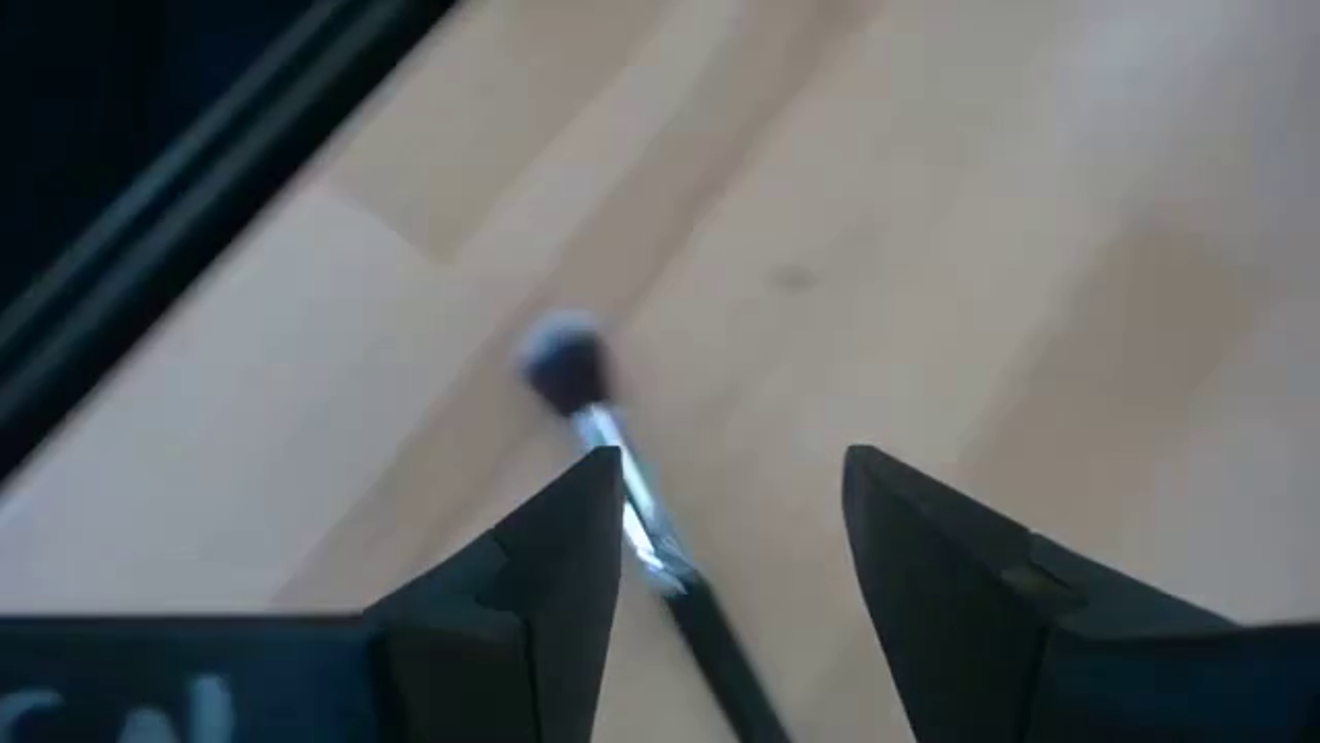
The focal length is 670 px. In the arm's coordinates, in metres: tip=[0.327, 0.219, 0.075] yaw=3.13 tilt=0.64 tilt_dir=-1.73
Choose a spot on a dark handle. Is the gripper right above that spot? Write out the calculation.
Dark handle: at (698, 618)
Going straight down, the gripper lands at: (667, 518)
Error right in the image ≈ 0.008 m
Error up in the image ≈ -0.025 m
Image right, in the arm's axes = (cos(yaw), sin(yaw)) = (cos(3.13), sin(3.13)) = (-1.000, 0.012)
Image up, in the arm's axes = (-sin(yaw), cos(yaw)) = (-0.012, -1.000)
Move = error right × image right + error up × image up = 0.008 × (-1.000, 0.012) + (-0.025) × (-0.012, -1.000) = (-0.008, 0.025) m
Goal = tip + move = (0.327, 0.219) + (-0.008, 0.025) = (0.319, 0.244) m
Length of the move = √((-0.008)² + 0.025²) = 0.026 m
Lined up (within 0.02 m)? 0.026 ≥ 0.02, so no
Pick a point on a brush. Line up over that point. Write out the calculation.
Brush: at (562, 360)
Going straight down, the gripper lands at: (667, 518)
Error right in the image ≈ -0.028 m
Error up in the image ≈ 0.042 m
Image right, in the arm's axes = (cos(yaw), sin(yaw)) = (cos(3.13), sin(3.13)) = (-1.000, 0.012)
Image up, in the arm's axes = (-sin(yaw), cos(yaw)) = (-0.012, -1.000)
Move = error right × image right + error up × image up = -0.028 × (-1.000, 0.012) + 0.042 × (-0.012, -1.000) = (0.027, -0.042) m
Goal = tip + move = (0.327, 0.219) + (0.027, -0.042) = (0.354, 0.177) m
Length of the move = √(0.027² + (-0.042)²) = 0.050 m
Lined up already (within 0.02 m)? 0.050 ≥ 0.02, so no
